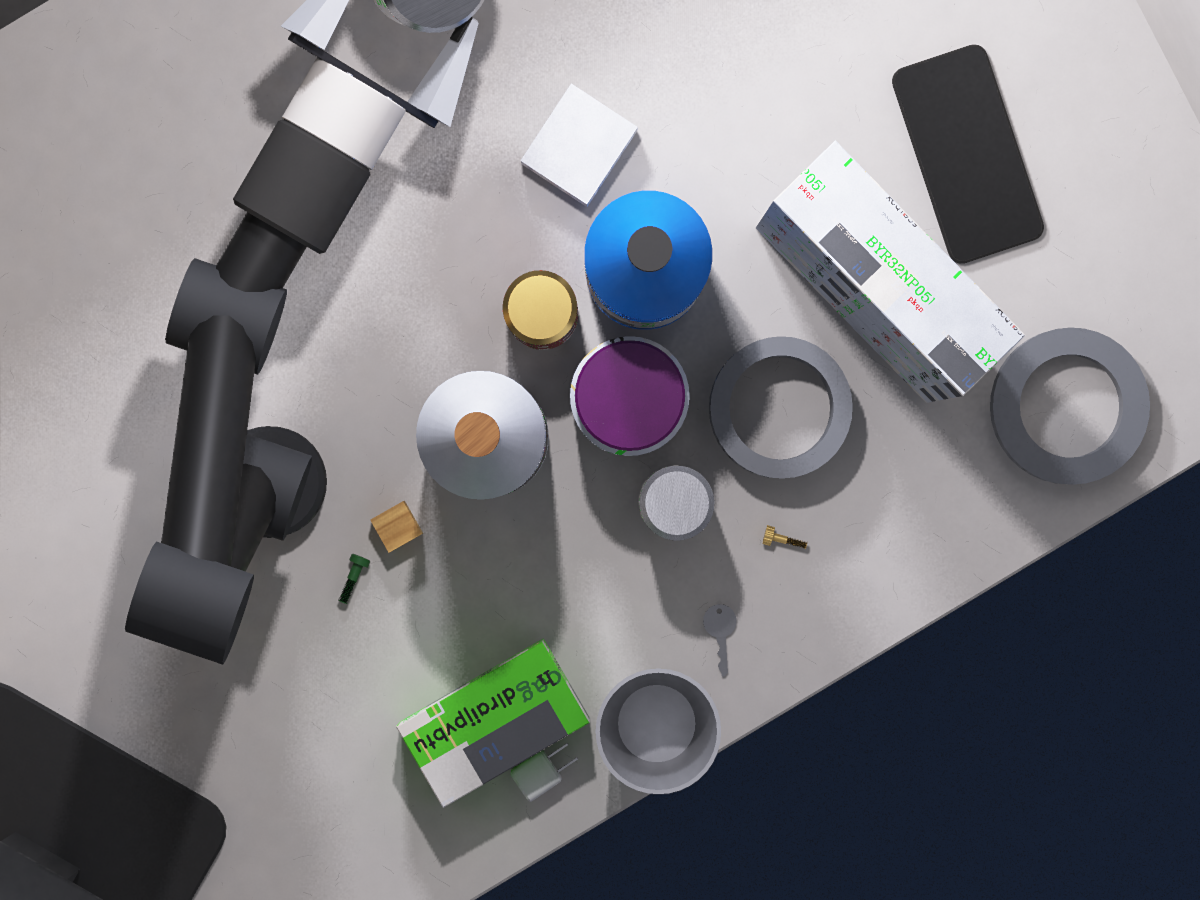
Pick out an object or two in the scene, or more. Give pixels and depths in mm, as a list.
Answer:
- box [493, 723]: 2985 mm

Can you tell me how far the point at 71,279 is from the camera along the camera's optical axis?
305.2 centimetres

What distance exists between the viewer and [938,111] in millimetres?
3044

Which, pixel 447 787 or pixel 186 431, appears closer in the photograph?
pixel 186 431

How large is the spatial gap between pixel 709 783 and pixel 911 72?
1088 mm

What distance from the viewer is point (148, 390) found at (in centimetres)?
305.1

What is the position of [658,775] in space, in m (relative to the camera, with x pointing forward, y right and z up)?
(3.003, 0.043, -0.237)

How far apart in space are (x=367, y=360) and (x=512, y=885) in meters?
1.018

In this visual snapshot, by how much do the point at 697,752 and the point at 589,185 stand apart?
1.384 feet

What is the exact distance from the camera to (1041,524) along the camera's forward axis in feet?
10.010

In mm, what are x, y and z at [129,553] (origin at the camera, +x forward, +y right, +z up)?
(3051, -348, -77)

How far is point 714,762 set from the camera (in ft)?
12.939

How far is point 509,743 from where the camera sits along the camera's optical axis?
298.5 centimetres

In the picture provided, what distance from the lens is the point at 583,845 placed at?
3.944m

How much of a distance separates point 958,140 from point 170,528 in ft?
2.279

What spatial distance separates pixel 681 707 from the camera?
3.047 meters

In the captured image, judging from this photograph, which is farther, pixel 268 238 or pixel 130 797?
pixel 130 797

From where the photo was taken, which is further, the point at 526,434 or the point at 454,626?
the point at 454,626
